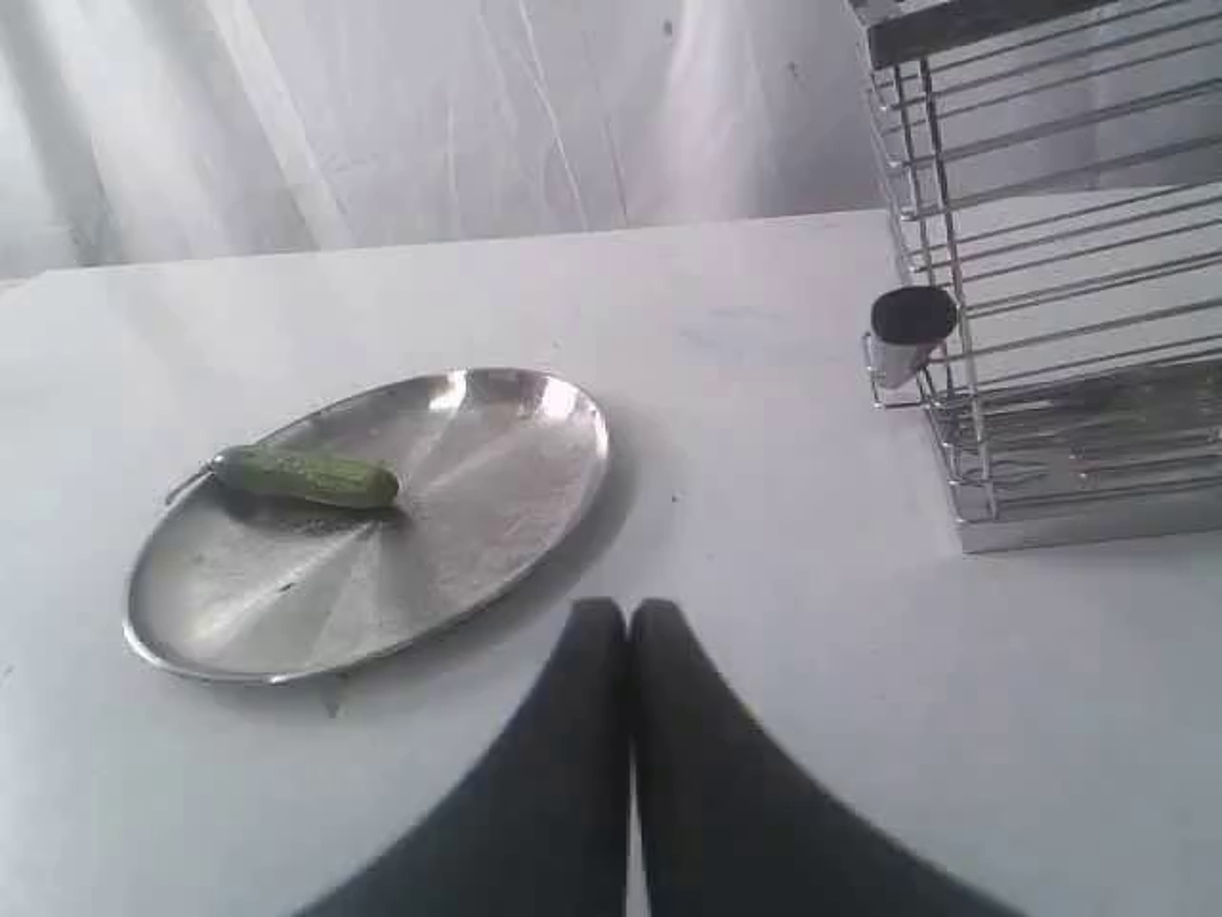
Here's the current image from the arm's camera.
For the log: distance between the plate at [497, 499] and the holder at [1070, 289]? No need to be exact. Tell me briefly.

Straight line: 15 in.

will need to grip the vegetable, how wide is it
No need to be exact. Tell me briefly.

I'd say 1 in.

